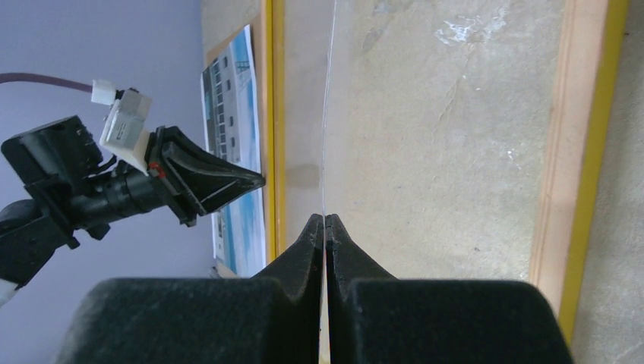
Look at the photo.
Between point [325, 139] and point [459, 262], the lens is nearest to point [459, 262].
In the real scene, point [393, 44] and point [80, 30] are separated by 66.3 centimetres, point to point.
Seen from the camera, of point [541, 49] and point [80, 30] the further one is point [80, 30].
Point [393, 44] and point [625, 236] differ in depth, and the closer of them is point [625, 236].
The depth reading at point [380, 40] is 24.9 centimetres.
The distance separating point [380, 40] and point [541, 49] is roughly 11.9 centimetres.
